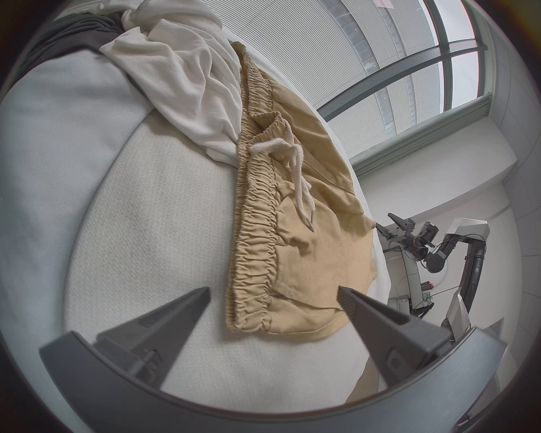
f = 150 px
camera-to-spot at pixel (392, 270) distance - 1891 millimeters.
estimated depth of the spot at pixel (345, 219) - 248 millimeters.
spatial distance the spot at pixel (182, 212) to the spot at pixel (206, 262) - 34 millimeters.
